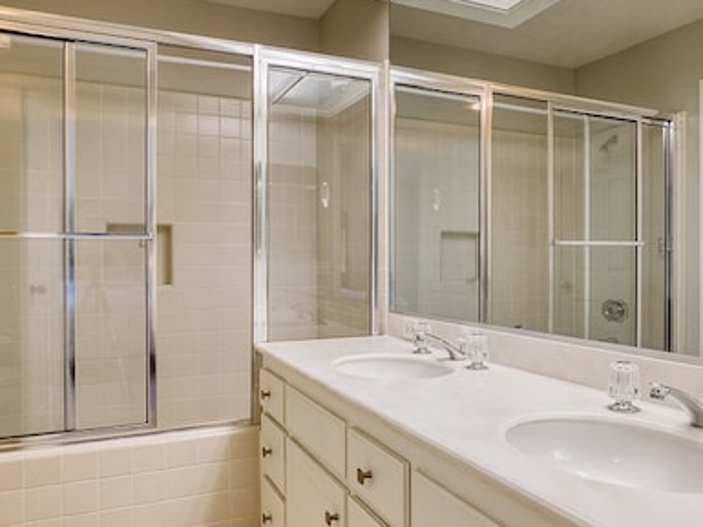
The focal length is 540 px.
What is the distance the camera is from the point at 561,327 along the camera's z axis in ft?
5.00

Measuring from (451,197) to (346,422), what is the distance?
1.12 metres

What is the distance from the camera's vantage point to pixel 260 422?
221 centimetres

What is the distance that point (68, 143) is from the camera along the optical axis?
2.69 metres

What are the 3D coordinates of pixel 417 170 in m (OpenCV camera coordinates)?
(0.28, -0.40, 2.31)

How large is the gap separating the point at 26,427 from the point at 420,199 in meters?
1.83

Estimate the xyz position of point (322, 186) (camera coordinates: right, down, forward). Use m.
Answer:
(-0.13, -0.37, 2.62)

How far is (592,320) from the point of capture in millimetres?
1425

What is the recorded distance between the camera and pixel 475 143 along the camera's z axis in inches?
79.1

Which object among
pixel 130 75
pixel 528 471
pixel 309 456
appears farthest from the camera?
pixel 130 75

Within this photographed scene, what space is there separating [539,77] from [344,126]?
114 cm

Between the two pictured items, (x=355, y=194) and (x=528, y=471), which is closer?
(x=528, y=471)

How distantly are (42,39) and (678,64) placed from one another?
214cm

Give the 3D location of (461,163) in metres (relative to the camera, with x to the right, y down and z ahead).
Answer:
(0.43, -0.39, 2.11)

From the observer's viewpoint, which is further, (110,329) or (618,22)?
(110,329)

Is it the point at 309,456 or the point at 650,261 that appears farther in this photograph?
the point at 309,456

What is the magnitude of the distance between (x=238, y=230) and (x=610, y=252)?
7.45 ft

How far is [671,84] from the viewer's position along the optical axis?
1196 millimetres

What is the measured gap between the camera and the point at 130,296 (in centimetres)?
286

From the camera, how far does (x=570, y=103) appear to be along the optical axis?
1486mm

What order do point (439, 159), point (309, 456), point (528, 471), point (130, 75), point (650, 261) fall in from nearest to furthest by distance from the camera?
point (528, 471), point (650, 261), point (309, 456), point (439, 159), point (130, 75)

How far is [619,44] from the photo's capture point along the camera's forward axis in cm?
133

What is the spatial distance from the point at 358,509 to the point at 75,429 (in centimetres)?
142
